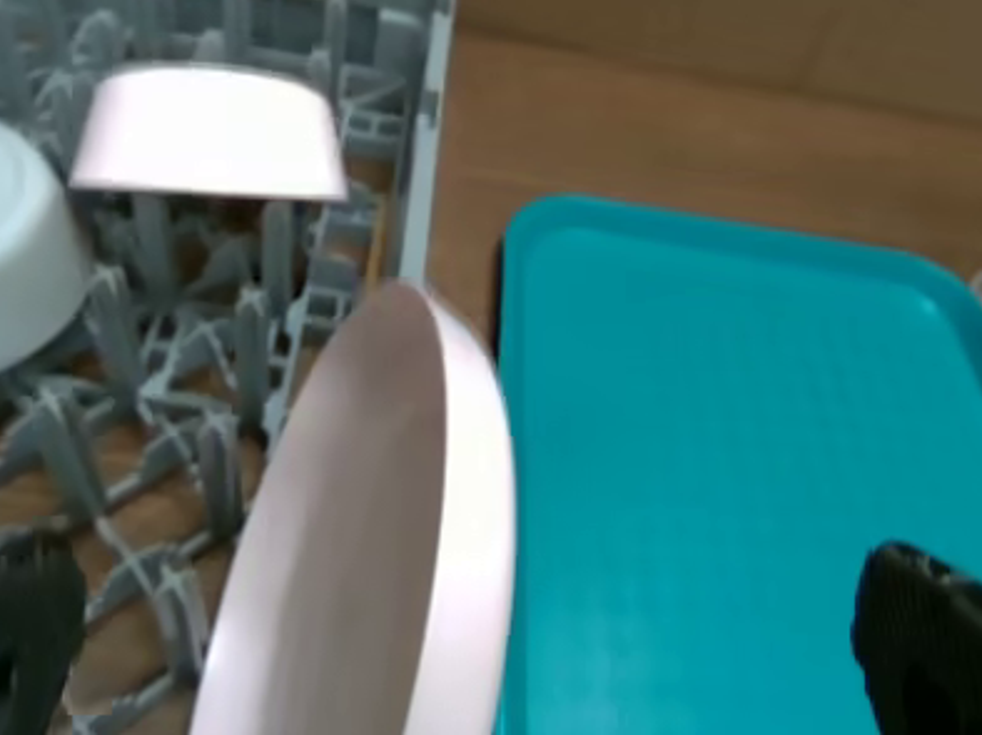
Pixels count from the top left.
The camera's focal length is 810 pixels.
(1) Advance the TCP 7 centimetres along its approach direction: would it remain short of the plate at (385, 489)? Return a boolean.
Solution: true
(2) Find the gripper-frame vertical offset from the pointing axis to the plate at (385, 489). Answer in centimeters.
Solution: down by 8.3
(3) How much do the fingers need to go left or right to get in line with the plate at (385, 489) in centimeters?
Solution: left by 2.5
